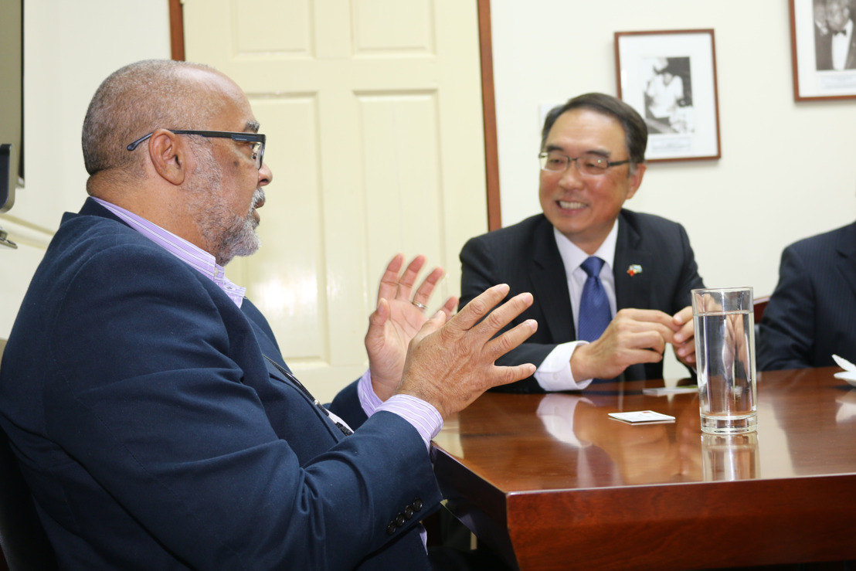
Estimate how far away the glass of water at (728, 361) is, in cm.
104.9
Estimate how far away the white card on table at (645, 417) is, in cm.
120.7
